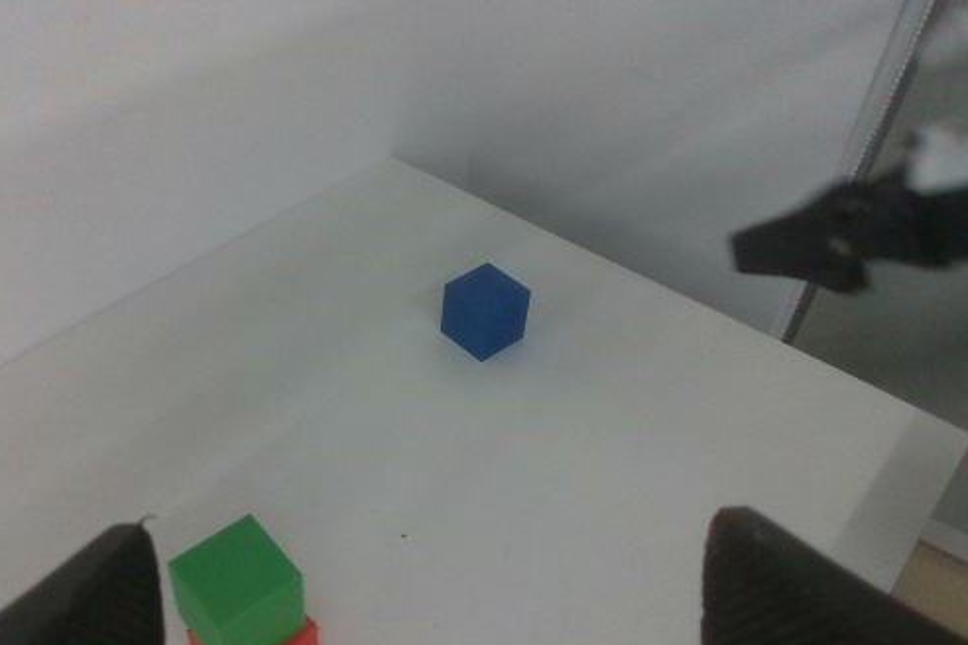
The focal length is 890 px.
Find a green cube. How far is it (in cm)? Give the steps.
Location: (237, 583)
Edges: (189, 628), (289, 559)
Span in pixels = sqrt((289 - 189)^2 + (628 - 559)^2) = 121 px
Physical span: about 6.5 cm
Distance from the camera = focal length * physical span / span in pixels = 890 * 6.5 / 121 = 47.8 cm
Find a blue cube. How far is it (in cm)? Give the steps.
Location: (486, 297)
Edges: (448, 281), (520, 337)
Span in pixels = sqrt((520 - 448)^2 + (337 - 281)^2) = 91 px
Physical span: about 7.5 cm
Distance from the camera = focal length * physical span / span in pixels = 890 * 7.5 / 91 = 73.4 cm
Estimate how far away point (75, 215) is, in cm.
69.2
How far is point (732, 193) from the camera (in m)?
0.89
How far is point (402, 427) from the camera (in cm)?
66.6
